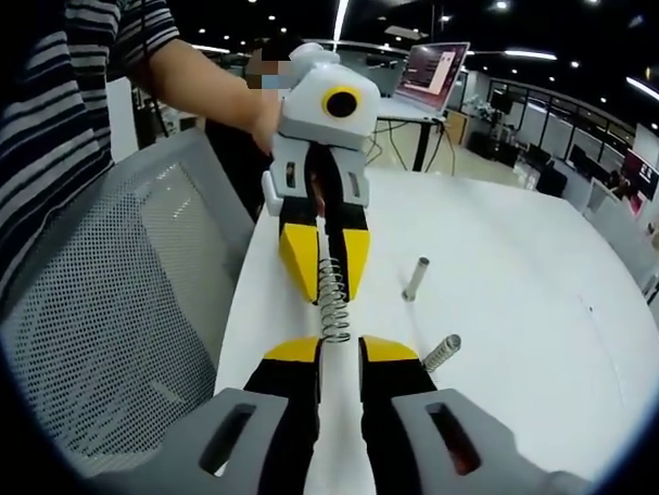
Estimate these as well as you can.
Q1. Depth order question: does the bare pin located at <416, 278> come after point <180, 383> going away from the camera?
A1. Yes

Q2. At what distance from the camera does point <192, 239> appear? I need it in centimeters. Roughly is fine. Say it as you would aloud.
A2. Twenty-three centimetres

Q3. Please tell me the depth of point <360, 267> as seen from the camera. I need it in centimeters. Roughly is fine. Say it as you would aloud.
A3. Fifteen centimetres

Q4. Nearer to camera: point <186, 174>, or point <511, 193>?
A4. Point <186, 174>

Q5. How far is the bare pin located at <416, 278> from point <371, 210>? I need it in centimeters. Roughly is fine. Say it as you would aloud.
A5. Nineteen centimetres

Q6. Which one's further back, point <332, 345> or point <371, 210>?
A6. Point <371, 210>

